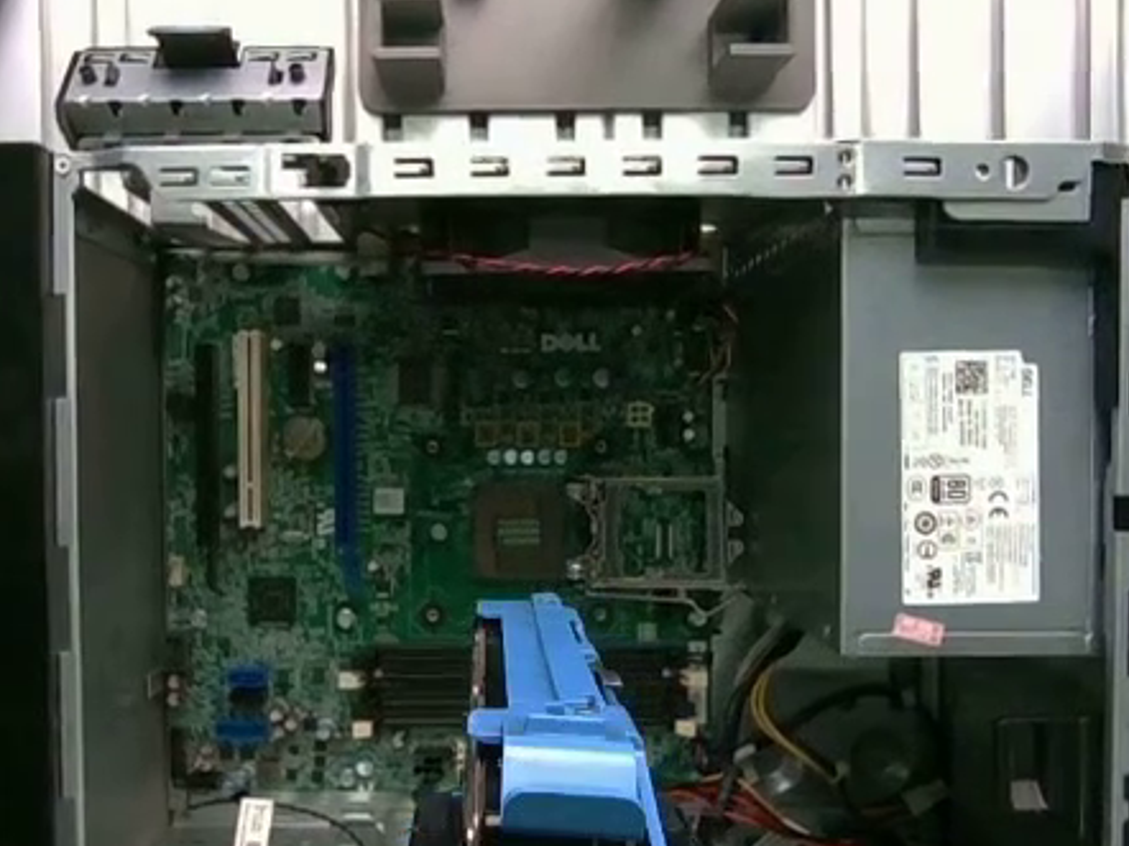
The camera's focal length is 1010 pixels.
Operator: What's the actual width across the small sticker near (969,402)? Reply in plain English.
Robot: For the small sticker near (969,402), the width is 4.2 cm.
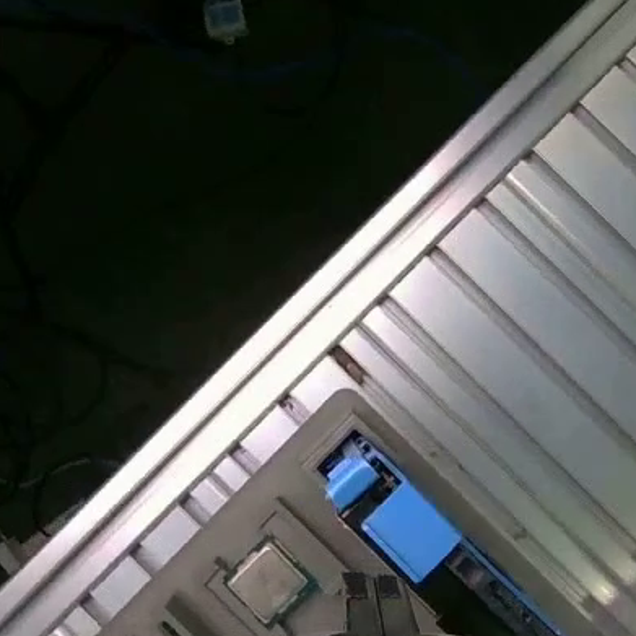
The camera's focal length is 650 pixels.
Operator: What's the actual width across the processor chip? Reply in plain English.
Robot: For the processor chip, the width is 3.4 cm.
